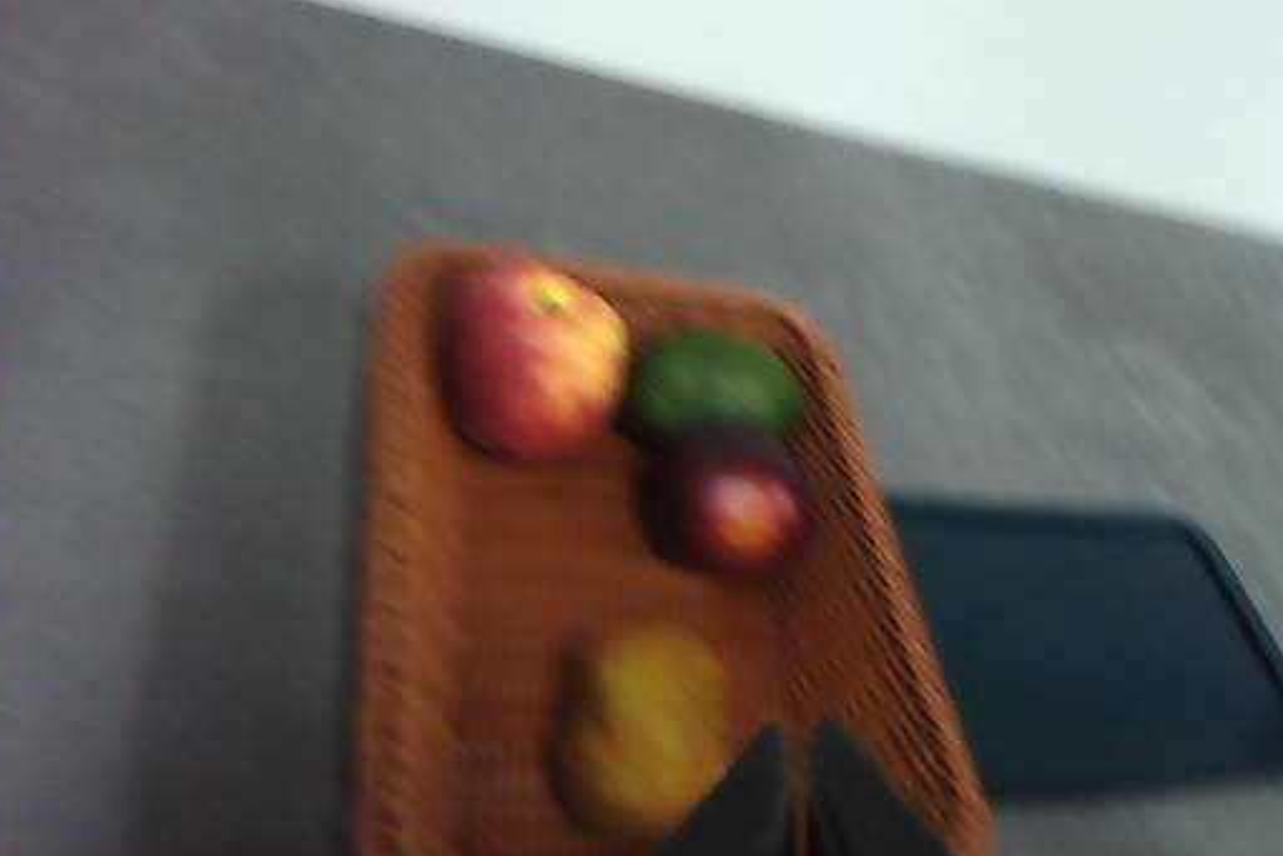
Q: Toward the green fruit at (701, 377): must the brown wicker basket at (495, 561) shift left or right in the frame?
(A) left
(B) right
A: B
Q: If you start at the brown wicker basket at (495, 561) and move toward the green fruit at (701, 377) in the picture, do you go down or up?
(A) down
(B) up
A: B
